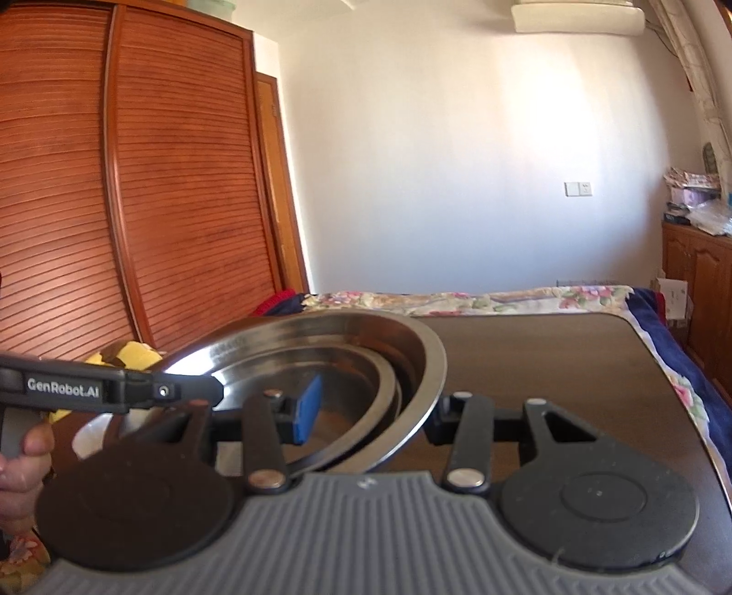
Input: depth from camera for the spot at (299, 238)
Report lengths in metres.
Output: roughly 2.463 m
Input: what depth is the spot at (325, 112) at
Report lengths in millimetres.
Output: roughly 2133 mm
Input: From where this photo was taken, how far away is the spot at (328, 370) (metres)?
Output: roughly 0.183 m
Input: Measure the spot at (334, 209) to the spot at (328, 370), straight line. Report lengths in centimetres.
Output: roughly 225.7 cm
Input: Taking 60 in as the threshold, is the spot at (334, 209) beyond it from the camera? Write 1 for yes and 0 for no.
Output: 1
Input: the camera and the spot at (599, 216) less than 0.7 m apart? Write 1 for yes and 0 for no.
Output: 0
